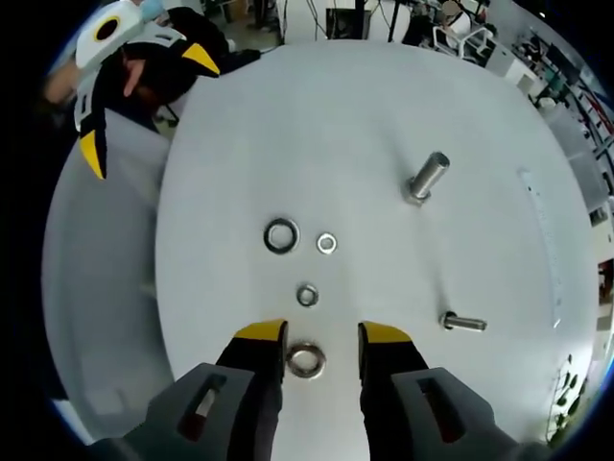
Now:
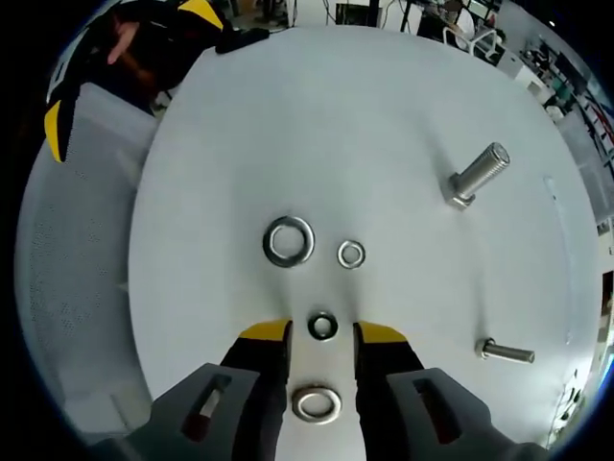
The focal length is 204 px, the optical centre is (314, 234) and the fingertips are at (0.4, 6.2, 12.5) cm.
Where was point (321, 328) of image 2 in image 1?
[305, 297]
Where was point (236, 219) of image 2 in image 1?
[243, 221]
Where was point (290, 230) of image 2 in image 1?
[283, 228]
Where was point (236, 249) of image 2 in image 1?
[244, 243]
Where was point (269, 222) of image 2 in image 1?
[266, 222]
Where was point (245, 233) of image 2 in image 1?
[248, 231]
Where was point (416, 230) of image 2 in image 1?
[378, 224]
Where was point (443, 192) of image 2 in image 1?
[402, 192]
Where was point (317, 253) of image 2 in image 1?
[302, 243]
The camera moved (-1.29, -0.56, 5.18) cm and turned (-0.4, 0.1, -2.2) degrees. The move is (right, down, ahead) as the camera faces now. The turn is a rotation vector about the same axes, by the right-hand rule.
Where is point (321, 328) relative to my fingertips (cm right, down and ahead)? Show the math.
Match in image 1: (305, 297)
Lens distortion: too large to triangulate
Depth by eye: about 11.8 cm
Right of the camera: about 0.4 cm
Down from the camera: about 5.8 cm
Offset = (right, down, depth) - fingertips = (0.4, 5.8, 11.8) - (0.4, 6.2, 12.5) = (0.0, -0.4, -0.7) cm
Is that point where the fingertips would close? yes
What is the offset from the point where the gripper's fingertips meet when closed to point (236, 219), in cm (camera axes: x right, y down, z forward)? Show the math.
Match in image 1: (243, 221)
Lens distortion: small
With the camera's turn undone = (243, 221) rotated by (0.4, -0.1, 2.2) degrees = (243, 217)
Parallax in x = 243 - 236 = 7 px, too small to triangulate
Depth by eye: about 13.9 cm
Right of the camera: about -5.6 cm
Down from the camera: about -1.1 cm
Offset = (right, down, depth) - fingertips = (-5.6, -1.1, 13.9) - (0.4, 6.2, 12.5) = (-6.0, -7.3, 1.4) cm
Is that point where the fingertips would close? no
